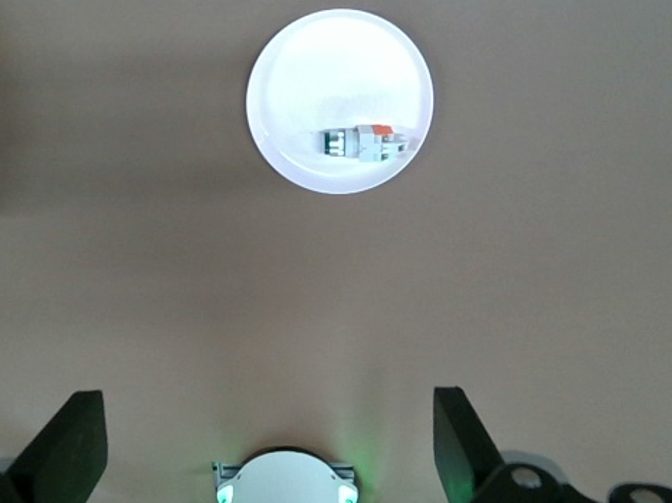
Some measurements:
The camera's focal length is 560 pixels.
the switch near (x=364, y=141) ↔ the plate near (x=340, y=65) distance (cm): 8.0
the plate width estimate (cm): 18.5
